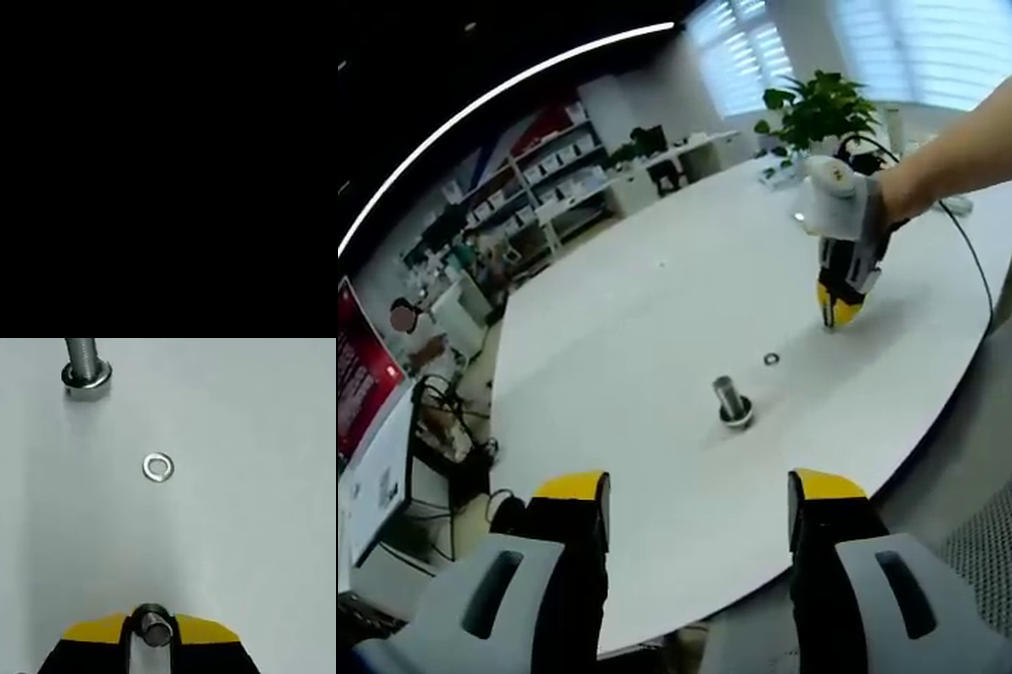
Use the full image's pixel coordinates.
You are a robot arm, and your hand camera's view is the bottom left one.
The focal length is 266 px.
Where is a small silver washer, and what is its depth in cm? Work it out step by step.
Location: (158, 466)
Opposite edges: (142, 467), (173, 467)
Apparent size = 173 - 142 = 31 px
True size ≈ 2.0 cm
Distance from the camera = focal length * true size / apparent size = 266 * 2.0 / 31 = 17.2 cm
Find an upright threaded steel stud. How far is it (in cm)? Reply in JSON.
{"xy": [82, 353], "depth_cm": 15.4}
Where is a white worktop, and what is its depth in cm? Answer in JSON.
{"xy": [322, 489], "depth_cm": 17.1}
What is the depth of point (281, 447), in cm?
18.2
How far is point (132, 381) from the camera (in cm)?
20.1
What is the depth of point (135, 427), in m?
0.183
